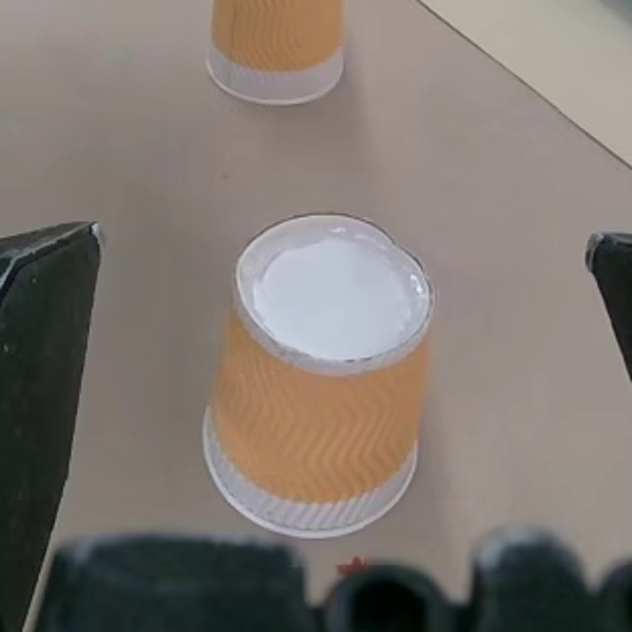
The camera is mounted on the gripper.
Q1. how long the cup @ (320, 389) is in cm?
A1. around 10.0 cm

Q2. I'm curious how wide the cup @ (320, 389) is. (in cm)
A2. around 5.8 cm

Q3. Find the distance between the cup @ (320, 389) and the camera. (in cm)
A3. around 20.6 cm

